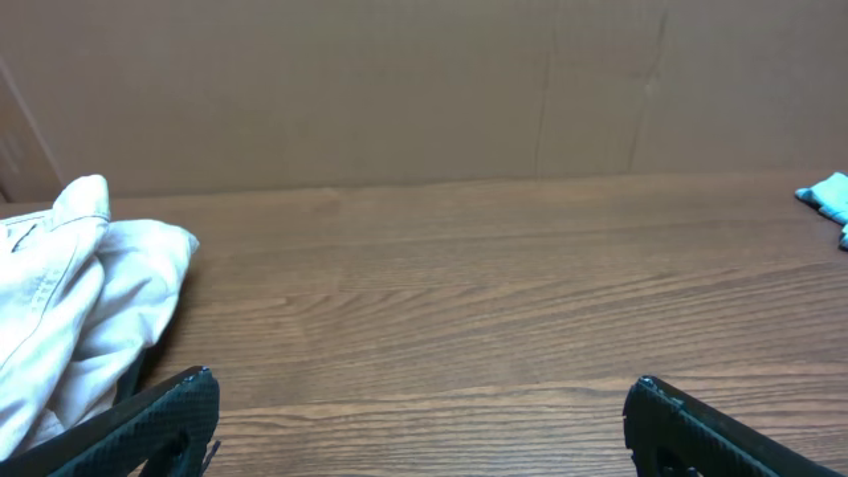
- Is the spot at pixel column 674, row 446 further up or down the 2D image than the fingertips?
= down
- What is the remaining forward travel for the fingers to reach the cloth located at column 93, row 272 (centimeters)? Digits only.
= 18.1
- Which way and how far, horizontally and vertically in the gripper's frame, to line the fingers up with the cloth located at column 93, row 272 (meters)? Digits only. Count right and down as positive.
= [-0.227, 0.076]
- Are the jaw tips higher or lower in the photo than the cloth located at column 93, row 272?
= lower
